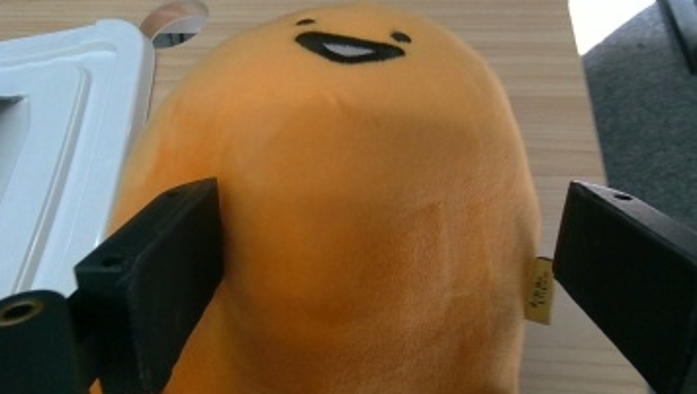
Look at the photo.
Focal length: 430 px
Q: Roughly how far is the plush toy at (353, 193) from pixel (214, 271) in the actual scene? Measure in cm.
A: 3.2 centimetres
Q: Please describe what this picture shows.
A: An orange plush toy with a smiling face lies between the two black jaws of a gripper, with a white plastic object to its left.
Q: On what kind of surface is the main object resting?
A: A light wood-grain tabletop
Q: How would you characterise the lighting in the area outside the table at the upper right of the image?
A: Very bright and overexposed
